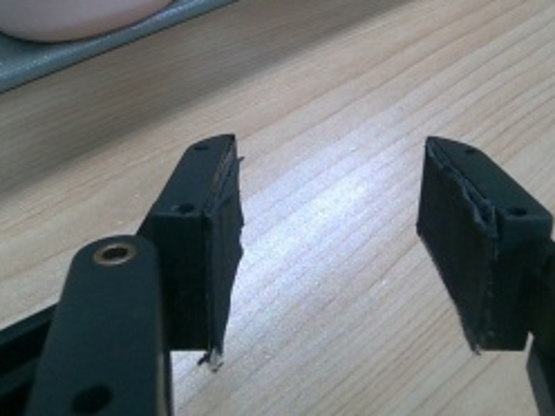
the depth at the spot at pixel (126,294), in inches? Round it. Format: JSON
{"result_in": 3}
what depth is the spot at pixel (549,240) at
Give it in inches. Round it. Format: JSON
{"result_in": 3}
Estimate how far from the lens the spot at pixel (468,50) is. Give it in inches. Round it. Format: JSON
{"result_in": 10}
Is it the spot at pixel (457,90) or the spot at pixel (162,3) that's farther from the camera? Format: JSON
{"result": "spot at pixel (457,90)"}
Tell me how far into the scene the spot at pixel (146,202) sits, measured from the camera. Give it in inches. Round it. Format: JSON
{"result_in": 7}
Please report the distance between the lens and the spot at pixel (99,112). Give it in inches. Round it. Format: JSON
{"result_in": 8}
